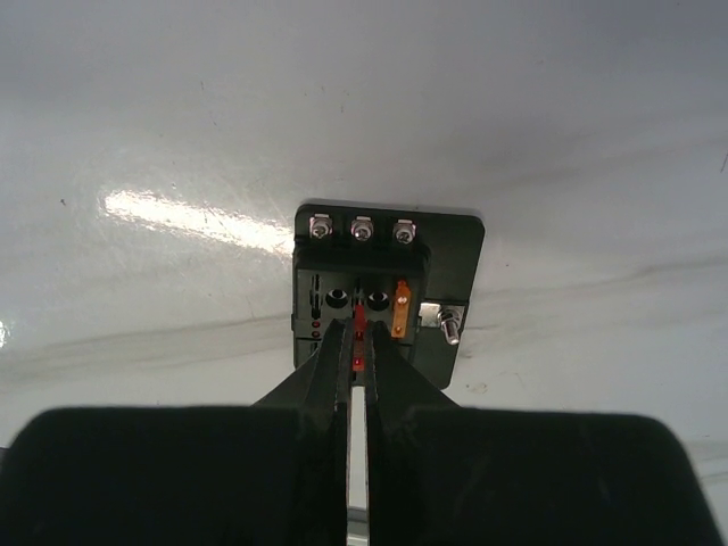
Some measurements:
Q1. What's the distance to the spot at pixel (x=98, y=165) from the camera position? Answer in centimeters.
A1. 15.9 centimeters

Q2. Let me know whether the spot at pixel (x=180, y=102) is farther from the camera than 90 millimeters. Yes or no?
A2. yes

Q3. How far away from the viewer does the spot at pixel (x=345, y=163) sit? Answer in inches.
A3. 6.2 inches

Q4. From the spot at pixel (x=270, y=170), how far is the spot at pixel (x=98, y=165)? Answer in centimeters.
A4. 6.2 centimeters

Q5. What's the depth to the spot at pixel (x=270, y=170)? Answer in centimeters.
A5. 15.9 centimeters

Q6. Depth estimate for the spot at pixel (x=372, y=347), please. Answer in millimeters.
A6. 114 millimeters

